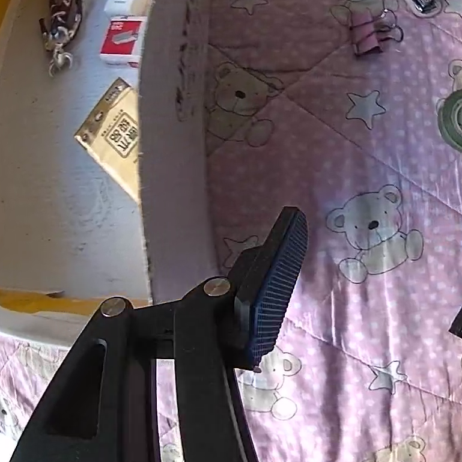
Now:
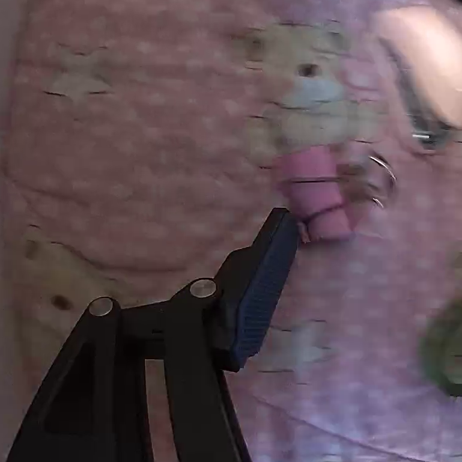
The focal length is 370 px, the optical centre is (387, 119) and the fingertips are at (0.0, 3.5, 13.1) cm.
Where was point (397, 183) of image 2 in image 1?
[410, 29]
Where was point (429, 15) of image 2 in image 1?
out of view
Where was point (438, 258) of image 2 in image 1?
[441, 66]
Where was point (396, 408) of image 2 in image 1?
[429, 153]
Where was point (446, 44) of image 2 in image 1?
out of view
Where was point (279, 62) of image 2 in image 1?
out of view
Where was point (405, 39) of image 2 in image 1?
out of view
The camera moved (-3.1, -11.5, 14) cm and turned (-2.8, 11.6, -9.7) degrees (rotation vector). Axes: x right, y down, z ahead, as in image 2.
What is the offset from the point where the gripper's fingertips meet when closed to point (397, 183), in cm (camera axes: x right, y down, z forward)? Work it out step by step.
Same point in image 1: (410, 29)
Lens distortion: small
With the camera's turn undone = (410, 29) rotated by (2.8, -11.6, 9.7) degrees = (352, 8)
Parallax in y = 8 - 183 = -175 px
Pixels from centre = 8 - 119 = -111 px
Depth = (focal length × move down - pixels from centre × move ahead) / parallax = (370 × (-11.5) - (-111) × 14) / (-175) = (-4255 - (-1554)) / (-175) = -2701 / (-175) = 15.4 cm
Right of the camera = (x - centre x) × depth / focal length = (397 - 387) × 15.4 / 370 = 0.4 cm
Down from the camera = (y - centre y) × depth / focal length = (183 - 119) × 15.4 / 370 = 2.7 cm
From the fingertips = (right, down, depth) - fingertips = (0.4, 2.7, 15.4) - (0.0, 3.5, 13.1) = (0.4, -0.8, 2.3) cm
Would closing now pinch that exact spot? no
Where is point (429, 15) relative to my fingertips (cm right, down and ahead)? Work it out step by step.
Same point in image 1: out of view, so can't triangulate
Depth by eye ≈ 14.3 cm
Right of the camera = (x - centre x) × depth / focal length = (429 - 387) × 14.3 / 370 = 1.6 cm
Down from the camera = (y - centre y) × depth / focal length = (15 - 119) × 14.3 / 370 = -4.0 cm
From the fingertips = (right, down, depth) - fingertips = (1.6, -4.0, 14.3) - (0.0, 3.5, 13.1) = (1.6, -7.5, 1.2) cm
Would closing now pinch that exact spot? no
